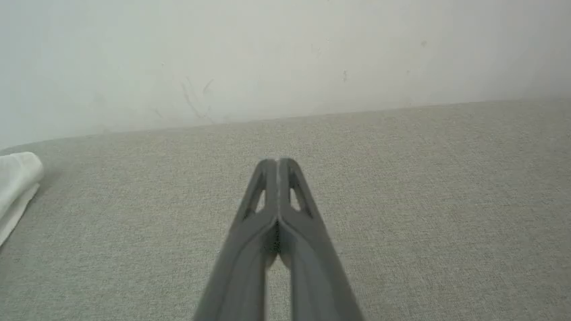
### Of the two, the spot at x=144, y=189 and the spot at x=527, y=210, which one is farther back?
the spot at x=144, y=189

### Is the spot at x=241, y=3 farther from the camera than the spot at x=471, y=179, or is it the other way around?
the spot at x=241, y=3

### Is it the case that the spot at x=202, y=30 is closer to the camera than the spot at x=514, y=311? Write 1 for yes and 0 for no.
0

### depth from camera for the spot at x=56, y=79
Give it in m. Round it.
roughly 0.51 m

